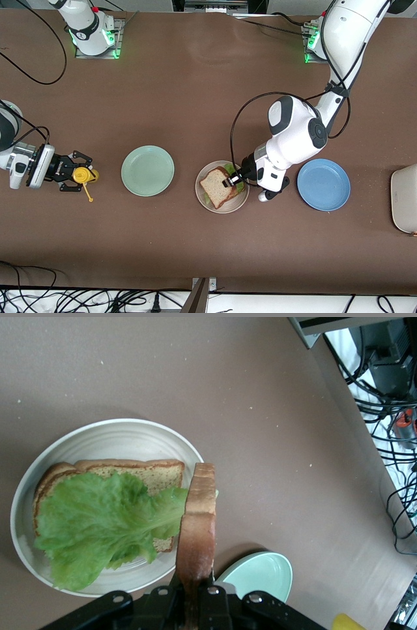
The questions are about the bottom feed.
| the bottom slice @ (147, 472) observed depth | 26.2 centimetres |
| camera-to-held slice @ (196, 522) distance | 13.7 centimetres |
| lens-to-lettuce leaf @ (104, 522) distance | 23.1 centimetres |
